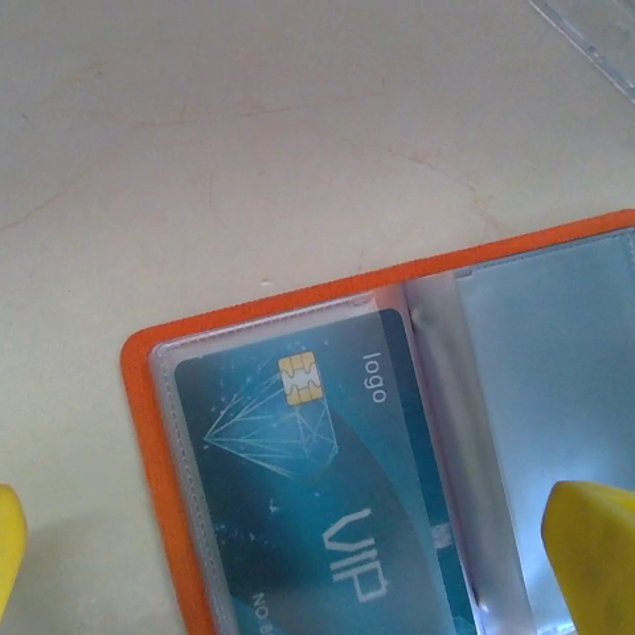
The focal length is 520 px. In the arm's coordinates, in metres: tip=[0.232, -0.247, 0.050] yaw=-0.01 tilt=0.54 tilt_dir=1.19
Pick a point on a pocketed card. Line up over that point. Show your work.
Pocketed card: at (312, 517)
Going straight down, the gripper lands at: (258, 477)
Error right in the image ≈ 0.012 m
Error up in the image ≈ -0.010 m
Image right, in the arm's axes = (cos(yaw), sin(yaw)) = (cos(-0.01), sin(-0.01)) = (1.000, -0.010)
Image up, in the arm's axes = (-sin(yaw), cos(yaw)) = (0.010, 1.000)
Move = error right · image right + error up · image up = 0.012 · (1.000, -0.010) + (-0.010) · (0.010, 1.000) = (0.012, -0.010) m
New position = tip + move = (0.232, -0.247) + (0.012, -0.010) = (0.244, -0.257) m
Length of the move = √(0.012² + (-0.010)²) = 0.016 m
Lined up already (within 0.02 m)? 0.016 < 0.02, so yes
